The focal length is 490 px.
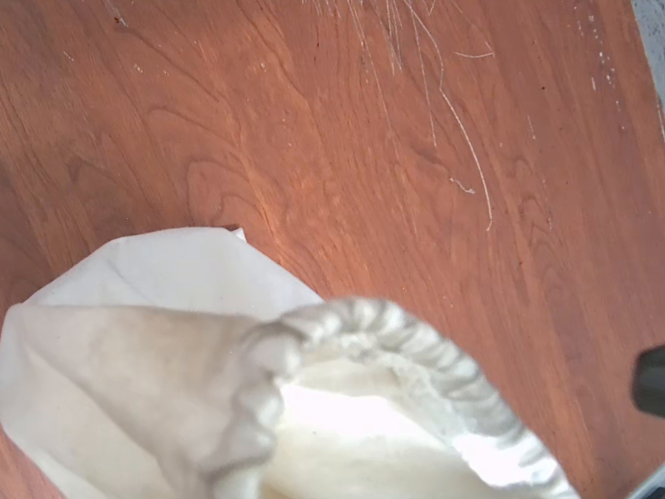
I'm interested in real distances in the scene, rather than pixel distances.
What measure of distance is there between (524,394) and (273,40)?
13.50 inches

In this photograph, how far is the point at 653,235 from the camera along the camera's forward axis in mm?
570

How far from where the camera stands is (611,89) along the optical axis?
552 millimetres

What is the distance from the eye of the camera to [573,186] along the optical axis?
0.52 m

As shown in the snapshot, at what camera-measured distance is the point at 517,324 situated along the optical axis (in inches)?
18.36

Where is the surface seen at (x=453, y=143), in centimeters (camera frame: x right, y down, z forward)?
(9.2, -7.9, 44.5)

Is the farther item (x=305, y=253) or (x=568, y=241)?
(x=568, y=241)

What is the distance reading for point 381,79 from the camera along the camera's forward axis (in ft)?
1.35

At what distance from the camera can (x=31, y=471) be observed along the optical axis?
0.812ft

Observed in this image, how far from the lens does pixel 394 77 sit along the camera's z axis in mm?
419

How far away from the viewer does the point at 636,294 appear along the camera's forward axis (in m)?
0.55

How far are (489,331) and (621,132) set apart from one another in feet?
0.79

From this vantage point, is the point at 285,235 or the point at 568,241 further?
the point at 568,241

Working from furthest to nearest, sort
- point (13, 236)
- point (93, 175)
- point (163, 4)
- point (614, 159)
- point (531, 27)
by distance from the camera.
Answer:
point (614, 159)
point (531, 27)
point (163, 4)
point (93, 175)
point (13, 236)

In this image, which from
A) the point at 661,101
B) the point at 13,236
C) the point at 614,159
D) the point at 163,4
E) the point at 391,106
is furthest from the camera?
the point at 661,101

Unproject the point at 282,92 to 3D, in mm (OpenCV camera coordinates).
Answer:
(-39, -105, 365)

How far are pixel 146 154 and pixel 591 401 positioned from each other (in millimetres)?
445

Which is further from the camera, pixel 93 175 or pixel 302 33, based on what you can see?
pixel 302 33

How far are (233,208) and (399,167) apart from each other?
14.5 centimetres

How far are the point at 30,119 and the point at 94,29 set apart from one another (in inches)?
2.75

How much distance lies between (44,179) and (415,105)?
0.950ft

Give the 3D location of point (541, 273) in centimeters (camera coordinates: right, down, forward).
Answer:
(17.4, 2.3, 48.6)

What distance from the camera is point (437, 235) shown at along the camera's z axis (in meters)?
0.43
